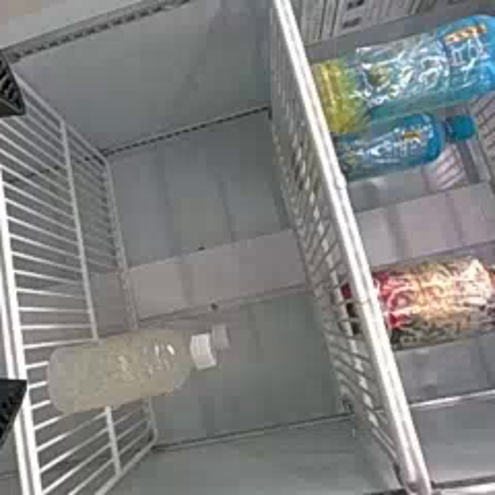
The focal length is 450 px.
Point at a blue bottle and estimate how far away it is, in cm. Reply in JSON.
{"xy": [417, 75], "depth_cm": 35.7}
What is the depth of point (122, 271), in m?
0.709
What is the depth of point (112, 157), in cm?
75.2
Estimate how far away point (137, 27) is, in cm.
46.1
